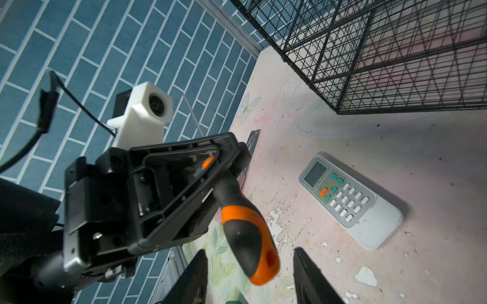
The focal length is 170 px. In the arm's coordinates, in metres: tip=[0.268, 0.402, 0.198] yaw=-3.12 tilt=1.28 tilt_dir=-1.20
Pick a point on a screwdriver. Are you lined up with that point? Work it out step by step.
Screwdriver: pixel (244, 231)
Where the gripper would land if lowered straight down: (370, 276)
Offset right in the image ≈ 0.011 m, ignoring height (the point only appears left of the landing spot because of the viewpoint)
Offset up in the image ≈ 0.008 m
Image right, in the arm's axes = (cos(yaw), sin(yaw)) = (cos(-3.12), sin(-3.12)) = (-1.000, -0.022)
Image up, in the arm's axes = (-sin(yaw), cos(yaw)) = (0.022, -1.000)
Move = offset right × image right + offset up × image up = 0.011 × (-1.000, -0.022) + 0.008 × (0.022, -1.000) = (-0.011, -0.008) m
Goal = tip + move = (0.268, 0.402) + (-0.011, -0.008) = (0.257, 0.394) m
Length of the move = √((-0.011)² + (-0.008)²) = 0.014 m
Lined up (within 0.02 m)? 0.014 < 0.02, so yes
